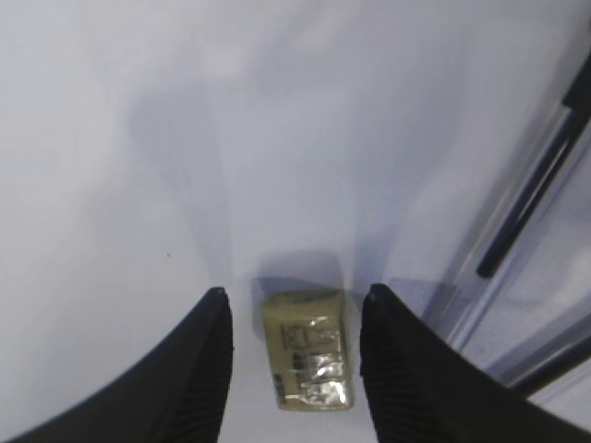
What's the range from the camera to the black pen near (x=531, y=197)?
Approximately 11.1 cm.
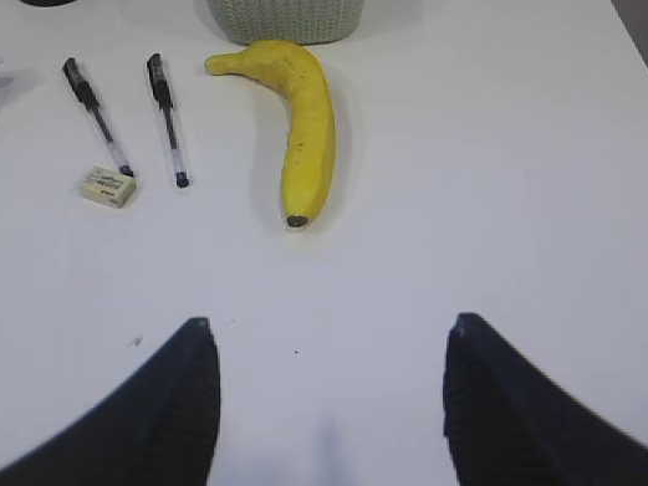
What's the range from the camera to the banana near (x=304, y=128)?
Approximately 42.0 cm.
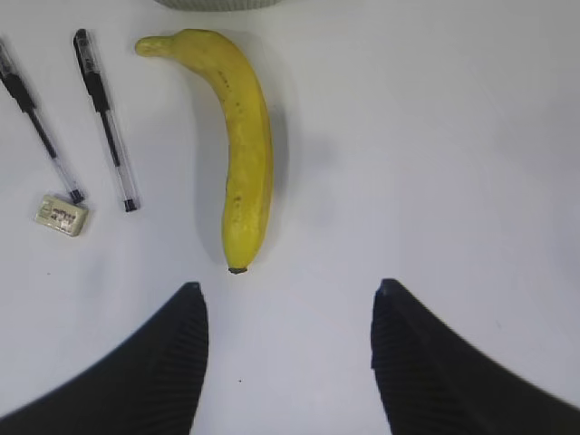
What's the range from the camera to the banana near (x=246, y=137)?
Approximately 31.9 cm.
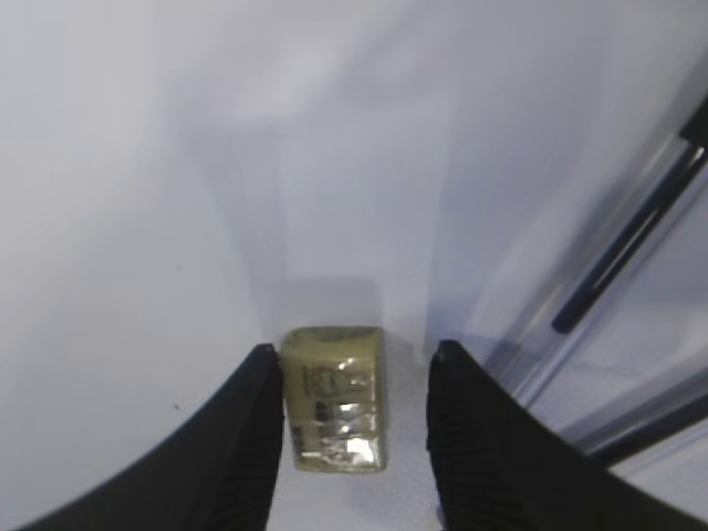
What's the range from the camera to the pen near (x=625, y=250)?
Approximately 11.1 cm.
